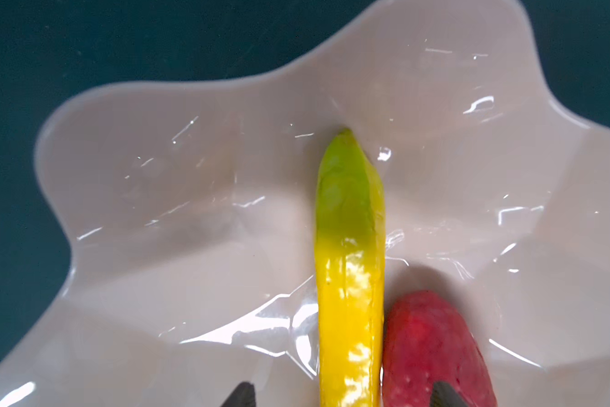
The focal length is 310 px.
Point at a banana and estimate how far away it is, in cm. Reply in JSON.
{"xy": [348, 296], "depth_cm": 11.6}
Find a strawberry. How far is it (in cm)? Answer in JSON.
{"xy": [430, 344], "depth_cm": 13.3}
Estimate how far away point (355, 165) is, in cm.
10.6
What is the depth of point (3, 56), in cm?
12.7
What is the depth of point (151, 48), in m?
0.13
